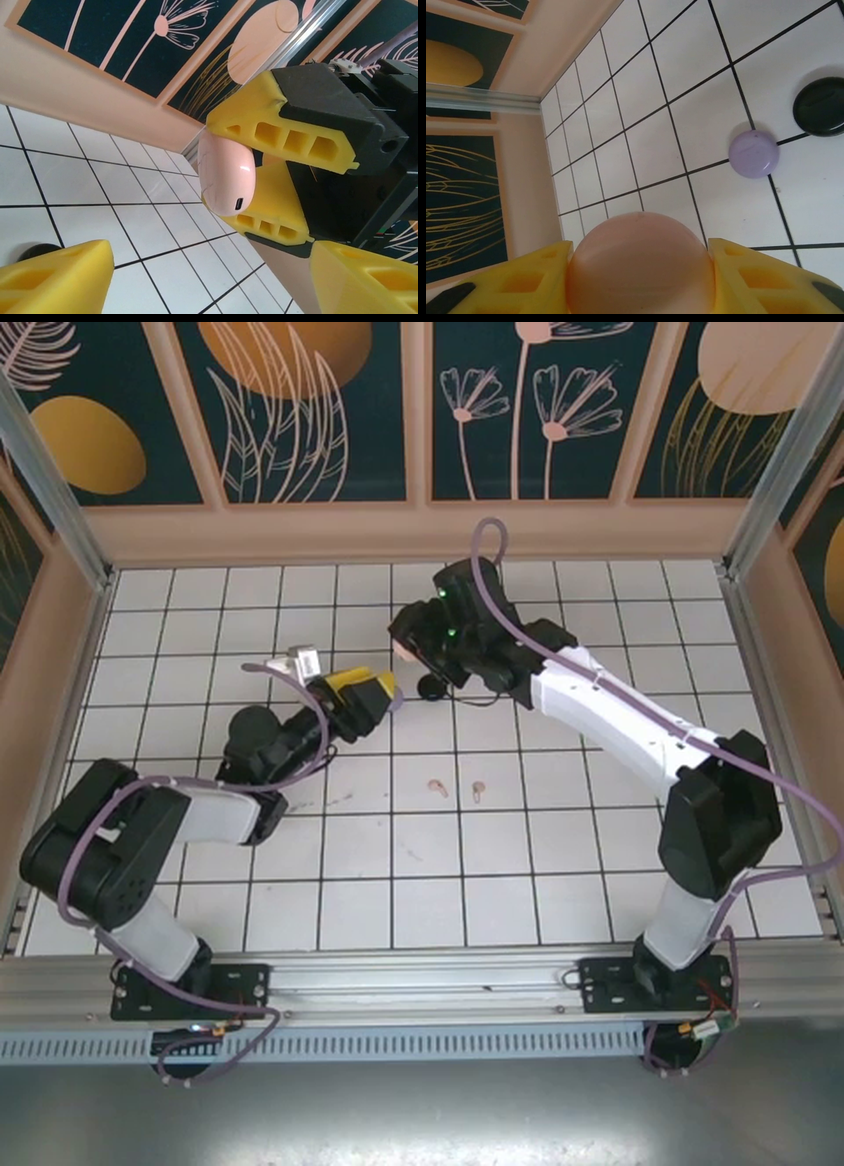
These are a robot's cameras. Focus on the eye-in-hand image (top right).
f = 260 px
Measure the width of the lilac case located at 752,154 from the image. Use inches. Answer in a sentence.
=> The width across the lilac case located at 752,154 works out to 1.9 in.
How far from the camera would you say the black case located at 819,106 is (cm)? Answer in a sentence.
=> From where the picture was taken, the black case located at 819,106 is about 21.2 cm away.
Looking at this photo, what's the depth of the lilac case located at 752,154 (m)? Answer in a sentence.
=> The lilac case located at 752,154 lies at roughly 0.255 m from the camera.
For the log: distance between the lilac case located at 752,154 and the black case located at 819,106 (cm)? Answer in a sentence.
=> A string stretched from the lilac case located at 752,154 to the black case located at 819,106 would measure 6.8 cm.
